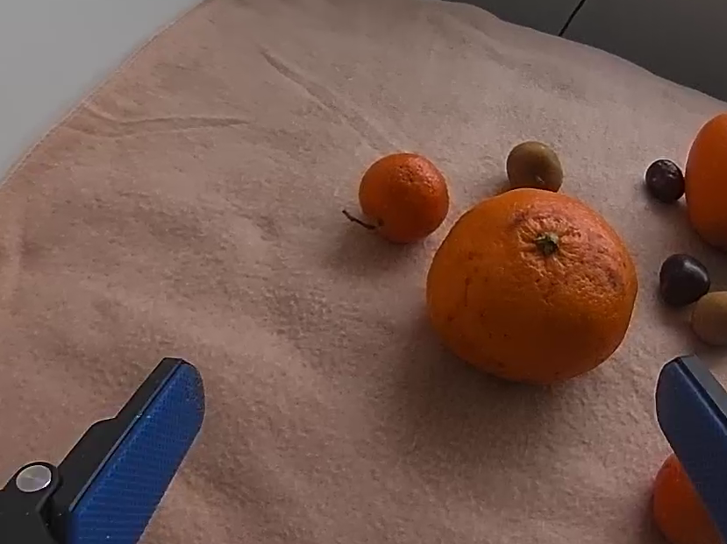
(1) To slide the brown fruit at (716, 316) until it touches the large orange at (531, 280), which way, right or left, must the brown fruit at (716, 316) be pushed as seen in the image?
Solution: left
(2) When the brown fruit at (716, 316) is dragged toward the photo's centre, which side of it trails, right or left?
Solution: right
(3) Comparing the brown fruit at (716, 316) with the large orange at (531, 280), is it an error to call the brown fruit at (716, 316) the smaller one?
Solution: no
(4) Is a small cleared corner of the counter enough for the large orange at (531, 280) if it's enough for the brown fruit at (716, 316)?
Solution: no
